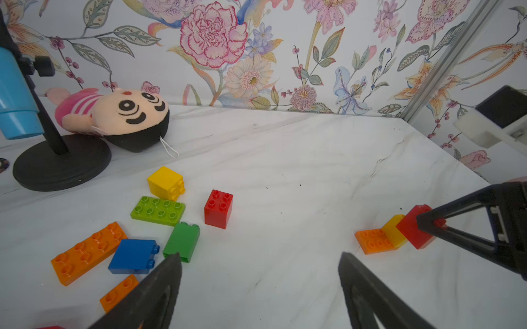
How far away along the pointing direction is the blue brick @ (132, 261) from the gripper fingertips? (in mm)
approximately 74 millimeters
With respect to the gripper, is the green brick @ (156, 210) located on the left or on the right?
left
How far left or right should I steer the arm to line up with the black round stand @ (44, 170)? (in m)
left 0.31 meters
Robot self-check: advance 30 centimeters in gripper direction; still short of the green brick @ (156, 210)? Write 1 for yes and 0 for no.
0
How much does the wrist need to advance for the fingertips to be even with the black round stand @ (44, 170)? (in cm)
approximately 17 centimeters
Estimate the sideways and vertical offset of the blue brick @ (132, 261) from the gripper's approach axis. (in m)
left 0.14 meters, down 0.10 meters
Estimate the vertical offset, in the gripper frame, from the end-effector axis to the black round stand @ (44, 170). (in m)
down 0.04 meters
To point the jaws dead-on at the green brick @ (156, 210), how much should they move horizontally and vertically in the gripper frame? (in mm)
left 147 millimeters, down 88 millimeters
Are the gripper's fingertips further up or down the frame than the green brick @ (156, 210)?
down
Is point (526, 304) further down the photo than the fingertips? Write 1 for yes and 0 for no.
1
